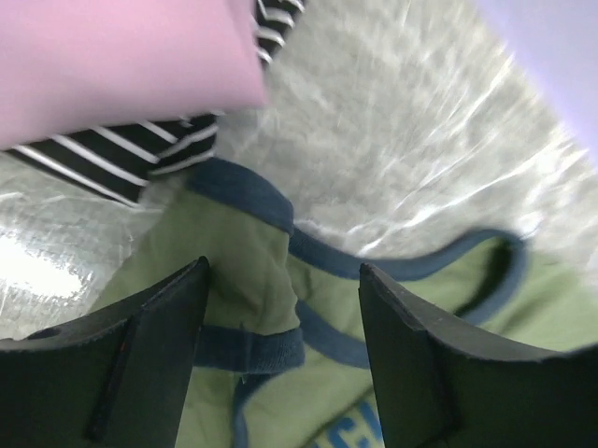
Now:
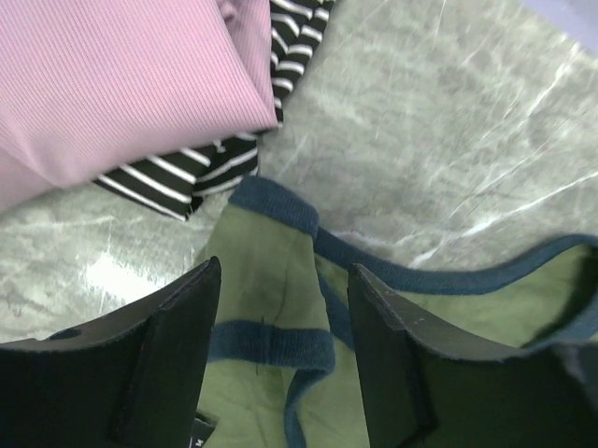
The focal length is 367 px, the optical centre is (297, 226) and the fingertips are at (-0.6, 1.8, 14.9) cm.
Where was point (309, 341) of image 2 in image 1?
[289, 344]
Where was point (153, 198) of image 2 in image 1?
[90, 175]
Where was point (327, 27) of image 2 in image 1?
out of view
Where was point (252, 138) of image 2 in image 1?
[219, 113]
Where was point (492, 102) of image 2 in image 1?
[442, 101]
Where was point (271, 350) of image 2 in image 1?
[252, 358]
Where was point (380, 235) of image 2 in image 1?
[334, 224]
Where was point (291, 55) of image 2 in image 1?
[271, 22]
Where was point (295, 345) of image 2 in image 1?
[277, 351]
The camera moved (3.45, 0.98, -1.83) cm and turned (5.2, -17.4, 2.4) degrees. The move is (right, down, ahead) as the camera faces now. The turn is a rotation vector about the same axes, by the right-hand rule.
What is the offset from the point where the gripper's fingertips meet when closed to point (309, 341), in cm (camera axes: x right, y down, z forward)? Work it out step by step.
Match in image 1: (289, 344)
Lens distortion: small
Corrected for the turn = (289, 344) rotated by (-5.2, 17.4, -2.4) degrees = (411, 386)
Parallax in x = 411 - 309 = 102 px
Pixels from centre = 411 - 297 = 114 px
Depth = (focal length · move right - pixels from centre · move ahead) / parallax = (367 · 3.45 - 114 · (-1.83)) / 102 = (1266.15 - (-208.62)) / 102 = 1474.77 / 102 = 14.5 cm
Right of the camera = (x - centre x) · depth / focal length = (309 - 297) · 14.5 / 367 = 0.5 cm
Down from the camera = (y - centre y) · depth / focal length = (341 - 226) · 14.5 / 367 = 4.5 cm
From the fingertips = (right, down, depth) - fingertips = (0.5, 4.5, 14.5) - (-0.6, 1.8, 14.9) = (1.1, 2.7, -0.4) cm
Between the fingers? maybe
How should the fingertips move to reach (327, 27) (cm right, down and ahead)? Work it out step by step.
Match in image 1: out of view, so can't triangulate
Estimated depth ≈ 19.3 cm
Right of the camera = (x - centre x) · depth / focal length = (327 - 297) · 19.3 / 367 = 1.6 cm
Down from the camera = (y - centre y) · depth / focal length = (27 - 226) · 19.3 / 367 = -10.5 cm
From the fingertips = (right, down, depth) - fingertips = (1.6, -10.5, 19.3) - (-0.6, 1.8, 14.9) = (2.2, -12.3, 4.4) cm
Between the fingers? no
